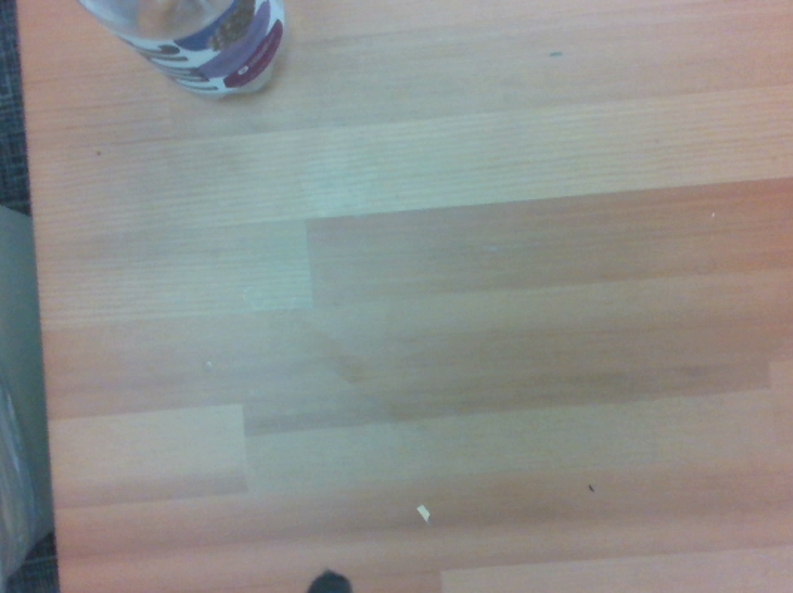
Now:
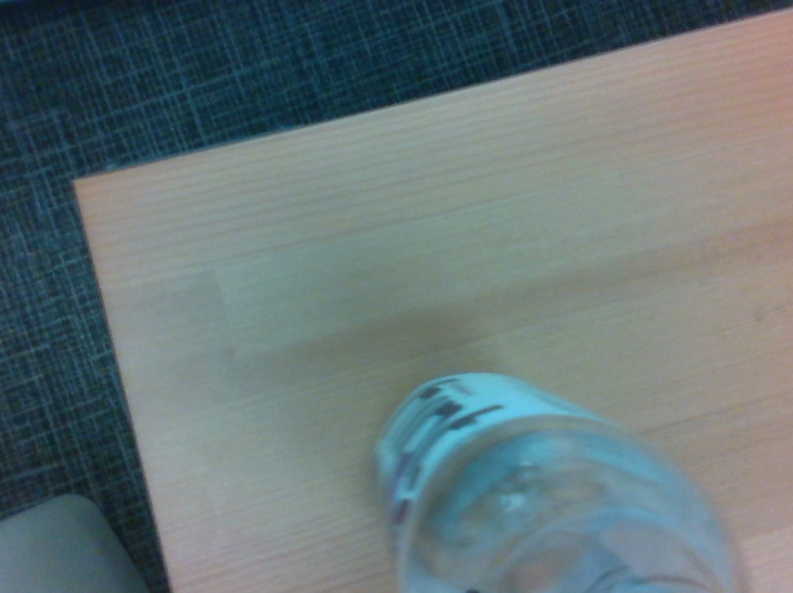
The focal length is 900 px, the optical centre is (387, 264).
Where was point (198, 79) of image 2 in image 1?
out of view
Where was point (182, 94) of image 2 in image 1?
out of view
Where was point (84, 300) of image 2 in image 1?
hidden
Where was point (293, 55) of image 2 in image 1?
out of view
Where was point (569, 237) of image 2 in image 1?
out of view
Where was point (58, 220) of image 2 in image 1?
hidden
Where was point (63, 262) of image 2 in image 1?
hidden
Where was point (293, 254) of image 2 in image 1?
out of view
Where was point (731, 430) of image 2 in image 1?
[413, 44]
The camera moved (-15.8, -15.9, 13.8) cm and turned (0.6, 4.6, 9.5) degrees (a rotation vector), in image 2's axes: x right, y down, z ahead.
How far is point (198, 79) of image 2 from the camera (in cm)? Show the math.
Same point in image 1: out of view, so can't triangulate
Depth by eye ≈ 79.0 cm
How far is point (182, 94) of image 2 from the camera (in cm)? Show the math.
Same point in image 1: out of view, so can't triangulate
Depth by eye ≈ 78.8 cm
